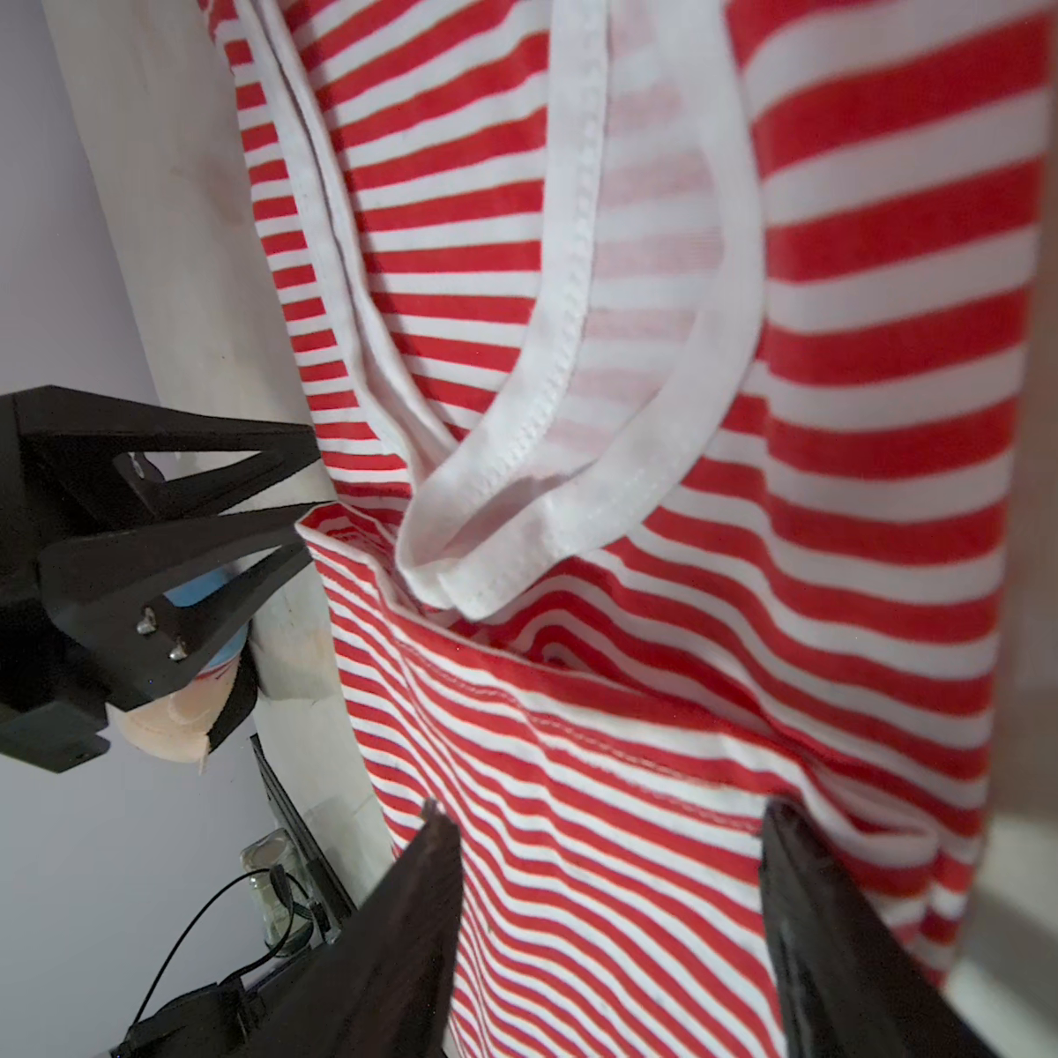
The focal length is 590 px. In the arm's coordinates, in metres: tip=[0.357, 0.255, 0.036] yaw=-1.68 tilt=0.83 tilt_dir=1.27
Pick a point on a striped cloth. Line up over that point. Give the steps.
Striped cloth: pixel (759, 648)
Where the gripper would land: (676, 804)
Offset right in the picture ≈ 0.010 m
Offset up in the picture ≈ 0.030 m
Picture right, in the arm's axes = (cos(yaw), sin(yaw)) = (cos(-1.68), sin(-1.68)) = (-0.109, -0.994)
Picture up, in the arm's axes = (-sin(yaw), cos(yaw)) = (0.994, -0.109)
Move = offset right × picture right + offset up × picture up = 0.010 × (-0.109, -0.994) + 0.030 × (0.994, -0.109) = (0.029, -0.013) m
Goal = tip + move = (0.357, 0.255) + (0.029, -0.013) = (0.386, 0.242) m
Length of the move = √(0.029² + (-0.013)²) = 0.032 m
Already lined up (within 0.02 m)? 0.032 ≥ 0.02, so no
